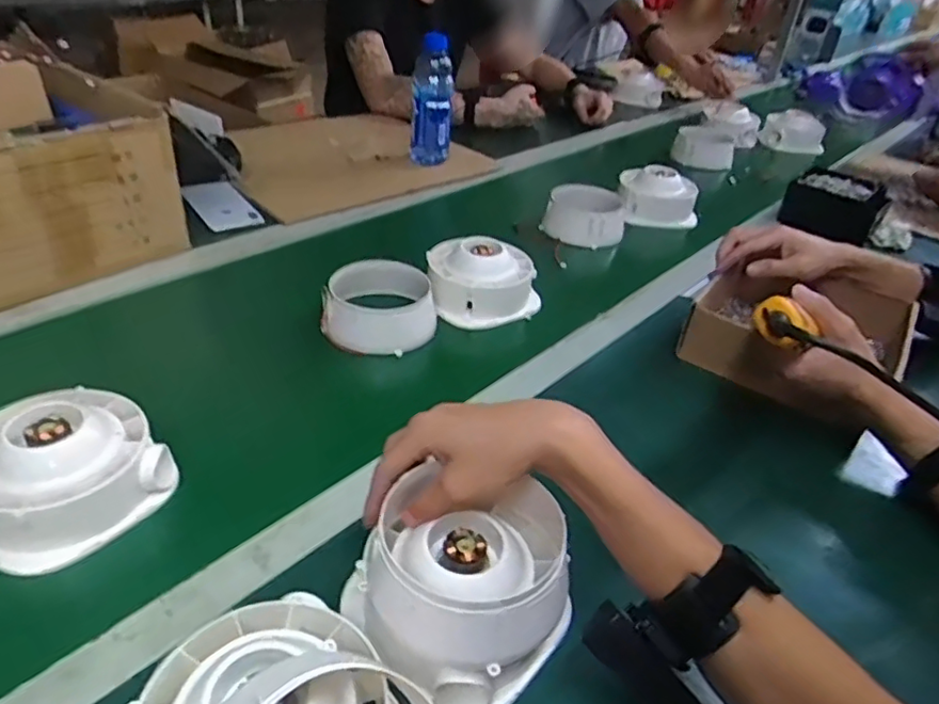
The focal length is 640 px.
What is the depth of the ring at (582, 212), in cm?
98.6
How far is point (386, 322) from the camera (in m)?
0.70
